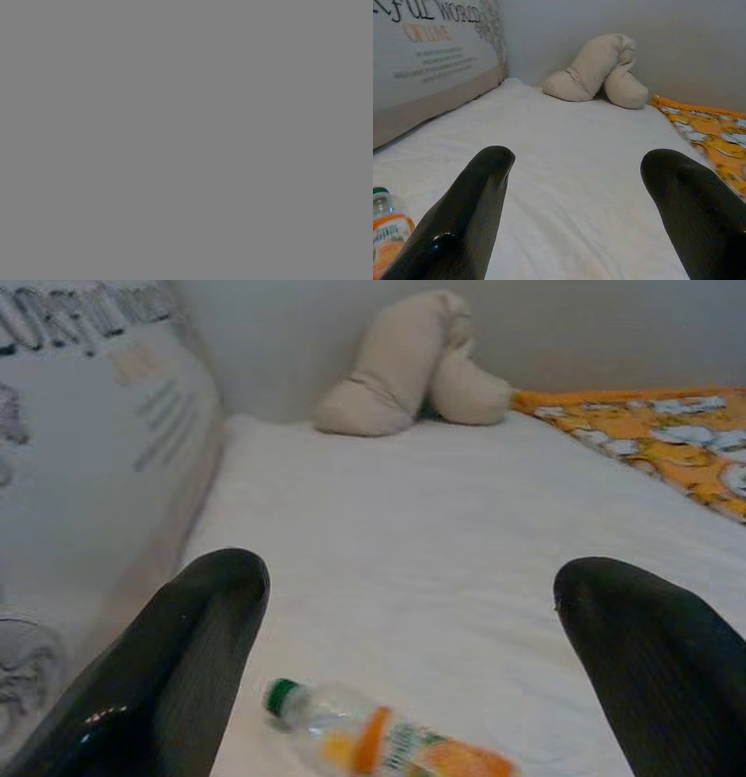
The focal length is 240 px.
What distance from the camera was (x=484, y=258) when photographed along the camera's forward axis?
7.5 centimetres

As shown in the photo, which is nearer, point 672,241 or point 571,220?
point 672,241

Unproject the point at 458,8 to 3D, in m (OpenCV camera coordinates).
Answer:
(-0.335, -0.433, 0.795)

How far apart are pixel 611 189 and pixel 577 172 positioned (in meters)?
0.08

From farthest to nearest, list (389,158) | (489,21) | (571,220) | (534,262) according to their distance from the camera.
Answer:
(489,21), (389,158), (571,220), (534,262)

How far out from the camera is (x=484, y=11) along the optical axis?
0.97 meters

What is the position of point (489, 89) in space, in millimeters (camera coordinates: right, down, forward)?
(-288, -201, 991)

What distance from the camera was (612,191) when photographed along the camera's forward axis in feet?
1.57

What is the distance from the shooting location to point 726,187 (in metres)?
0.07

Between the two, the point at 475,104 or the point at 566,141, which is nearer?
the point at 566,141

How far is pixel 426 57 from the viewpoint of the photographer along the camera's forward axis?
0.62 metres

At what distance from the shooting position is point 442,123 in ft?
2.21

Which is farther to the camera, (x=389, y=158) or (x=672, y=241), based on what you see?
(x=389, y=158)

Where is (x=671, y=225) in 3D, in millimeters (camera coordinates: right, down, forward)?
(40, 31, 84)

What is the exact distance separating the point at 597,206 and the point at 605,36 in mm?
798

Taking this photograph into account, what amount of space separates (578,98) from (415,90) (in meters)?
0.61

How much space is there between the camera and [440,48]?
2.217 feet

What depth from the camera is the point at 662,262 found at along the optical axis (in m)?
0.34

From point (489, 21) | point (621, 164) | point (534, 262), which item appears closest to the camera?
point (534, 262)

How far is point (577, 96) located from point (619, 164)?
1.608ft

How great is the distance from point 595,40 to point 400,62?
745mm

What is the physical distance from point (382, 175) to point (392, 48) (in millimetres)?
280

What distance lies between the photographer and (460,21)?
31.12 inches
